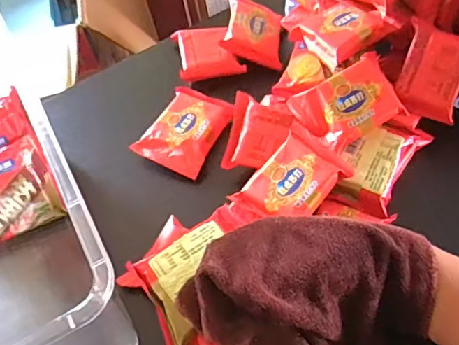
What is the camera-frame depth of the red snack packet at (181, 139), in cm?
48.2
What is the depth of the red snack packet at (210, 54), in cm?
54.1
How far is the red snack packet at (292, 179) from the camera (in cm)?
40.7
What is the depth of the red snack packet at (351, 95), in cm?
43.1
